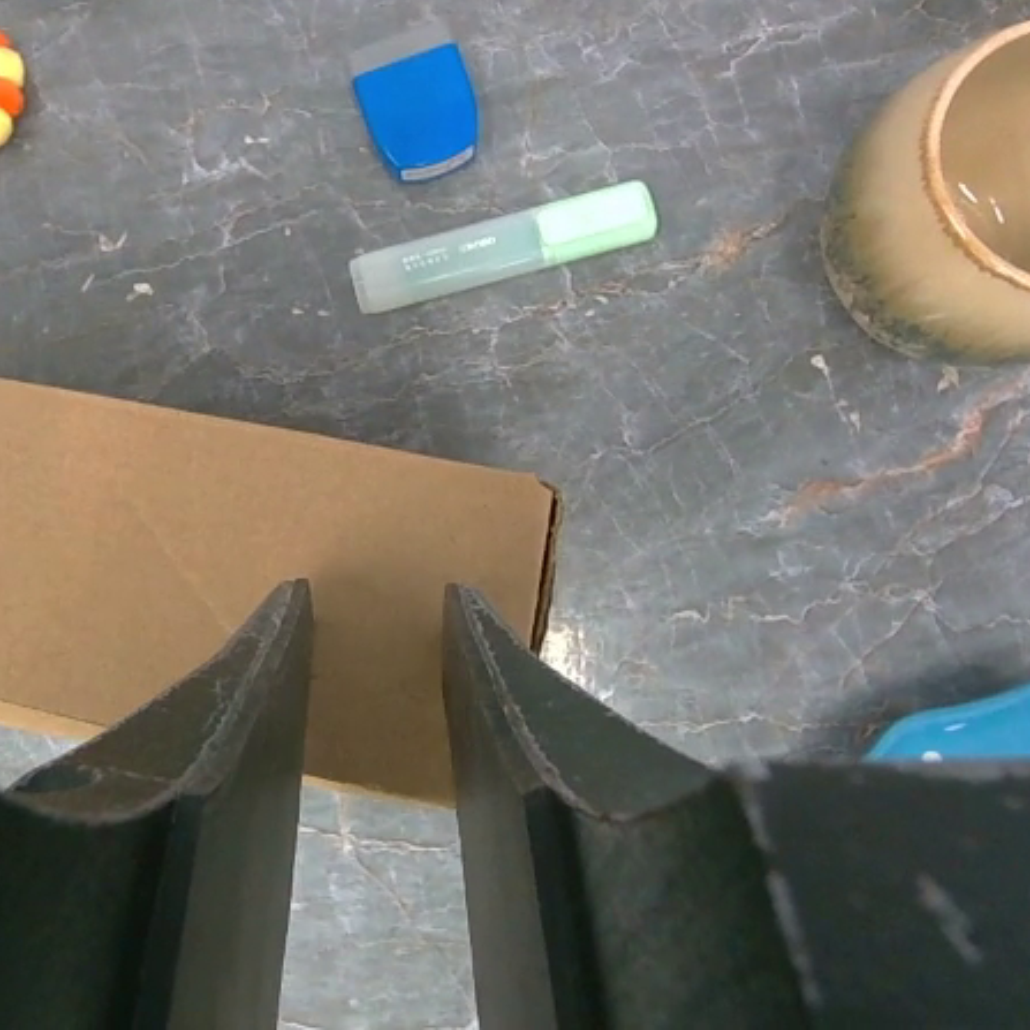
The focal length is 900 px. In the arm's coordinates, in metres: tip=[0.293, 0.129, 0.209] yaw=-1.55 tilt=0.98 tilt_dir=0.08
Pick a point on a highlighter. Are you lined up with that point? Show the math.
Highlighter: pixel (558, 233)
Spot straight below the gripper: (378, 604)
Offset right in the picture: about 0.052 m
Offset up in the picture: about 0.132 m
Picture right, in the arm's axes = (cos(yaw), sin(yaw)) = (cos(-1.55), sin(-1.55)) = (0.021, -1.000)
Picture up, in the arm's axes = (-sin(yaw), cos(yaw)) = (1.000, 0.021)
Move = offset right * picture right + offset up * picture up = 0.052 * (0.021, -1.000) + 0.132 * (1.000, 0.021) = (0.133, -0.049) m
Goal = tip + move = (0.293, 0.129) + (0.133, -0.049) = (0.426, 0.080) m
Length of the move = sqrt(0.133^2 + (-0.049)^2) = 0.142 m
Lined up (within 0.02 m)? 0.142 >= 0.02, so no
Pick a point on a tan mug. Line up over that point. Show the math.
Tan mug: pixel (982, 176)
Spot straight below the gripper: (378, 604)
Offset right in the picture: about 0.204 m
Offset up in the picture: about 0.147 m
Picture right, in the arm's axes = (cos(yaw), sin(yaw)) = (cos(-1.55), sin(-1.55)) = (0.021, -1.000)
Picture up, in the arm's axes = (-sin(yaw), cos(yaw)) = (1.000, 0.021)
Move = offset right * picture right + offset up * picture up = 0.204 * (0.021, -1.000) + 0.147 * (1.000, 0.021) = (0.151, -0.201) m
Goal = tip + move = (0.293, 0.129) + (0.151, -0.201) = (0.444, -0.072) m
Length of the move = sqrt(0.151^2 + (-0.201)^2) = 0.251 m
Lined up to begin with (within 0.02 m)? 0.251 >= 0.02, so no
